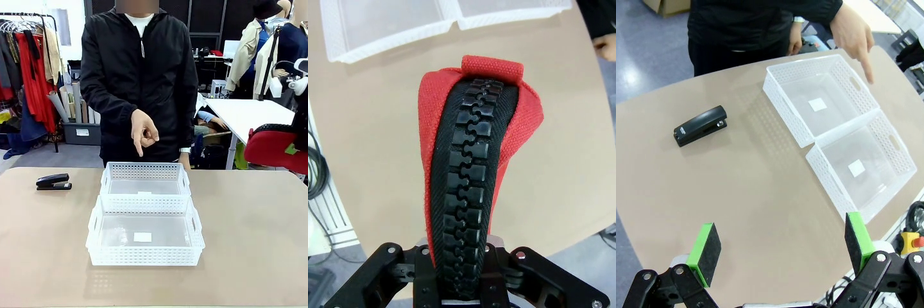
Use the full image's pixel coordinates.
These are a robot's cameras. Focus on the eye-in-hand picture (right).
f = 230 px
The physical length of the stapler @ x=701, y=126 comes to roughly 12cm.
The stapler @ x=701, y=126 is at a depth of 46cm.
